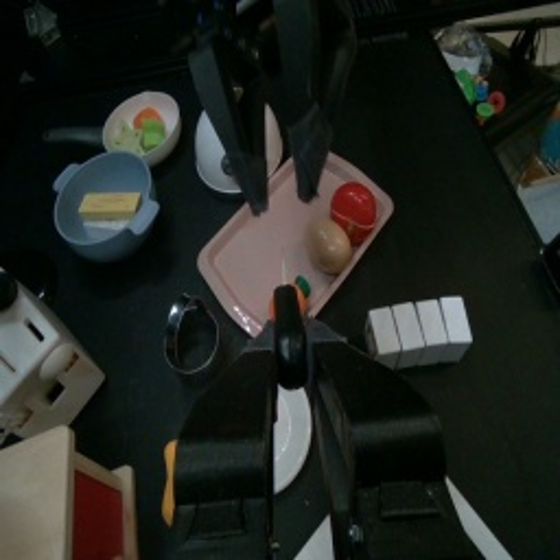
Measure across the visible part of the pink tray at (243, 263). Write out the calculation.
Actual size ≈ 22.9 cm
Edge pixels: (229, 312), (363, 173)
Size in pixels = √((363 - 229)² + (312 - 173)²) = 193 px
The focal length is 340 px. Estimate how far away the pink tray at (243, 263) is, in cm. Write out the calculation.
Distance from the camera = focal length · actual size / size in pixels = 340 · 22.9 / 193 = 40.3 cm
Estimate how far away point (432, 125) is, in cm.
51.1
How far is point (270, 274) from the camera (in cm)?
41.0
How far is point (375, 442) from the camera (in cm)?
7.2
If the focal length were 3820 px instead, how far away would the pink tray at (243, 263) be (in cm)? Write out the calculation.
Distance from the camera = focal length · actual size / size in pixels = 3820 · 22.9 / 193 = 453.3 cm
